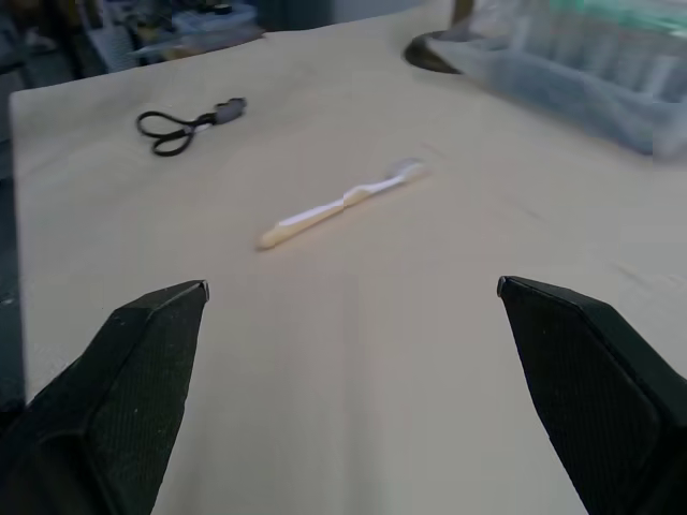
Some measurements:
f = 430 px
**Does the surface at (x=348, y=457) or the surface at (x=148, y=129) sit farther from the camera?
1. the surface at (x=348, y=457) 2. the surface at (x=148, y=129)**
2. the surface at (x=148, y=129)

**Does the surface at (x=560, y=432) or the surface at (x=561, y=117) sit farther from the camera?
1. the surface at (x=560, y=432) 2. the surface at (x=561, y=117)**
2. the surface at (x=561, y=117)

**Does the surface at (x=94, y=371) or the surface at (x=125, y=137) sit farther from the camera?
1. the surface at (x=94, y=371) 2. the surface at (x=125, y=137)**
2. the surface at (x=125, y=137)

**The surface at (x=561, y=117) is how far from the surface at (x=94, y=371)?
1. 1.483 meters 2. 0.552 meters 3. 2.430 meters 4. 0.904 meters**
2. 0.552 meters

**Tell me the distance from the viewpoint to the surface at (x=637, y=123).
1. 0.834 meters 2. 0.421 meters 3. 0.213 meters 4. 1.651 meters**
2. 0.421 meters

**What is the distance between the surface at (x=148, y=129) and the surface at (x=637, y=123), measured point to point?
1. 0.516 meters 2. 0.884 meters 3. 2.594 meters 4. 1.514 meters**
1. 0.516 meters

